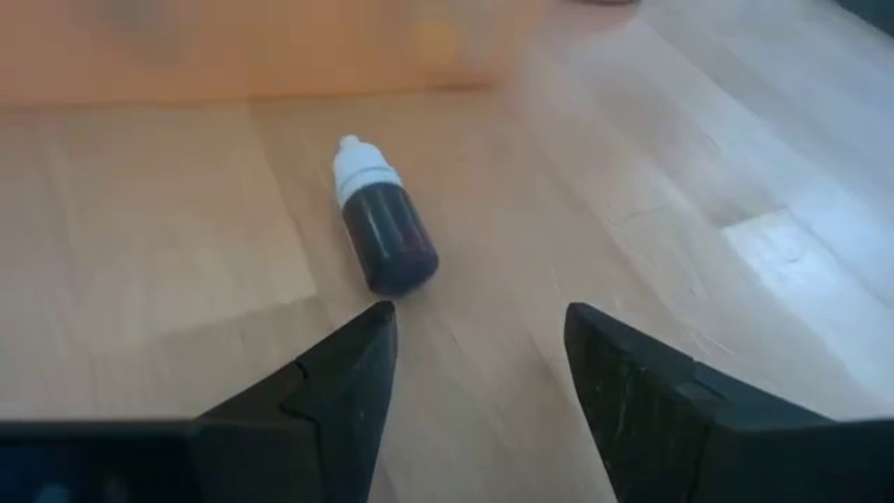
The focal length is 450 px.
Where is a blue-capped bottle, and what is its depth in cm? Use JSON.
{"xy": [396, 252], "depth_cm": 9.9}
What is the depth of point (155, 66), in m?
0.115
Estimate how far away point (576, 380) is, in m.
0.100
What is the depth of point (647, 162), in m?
0.163
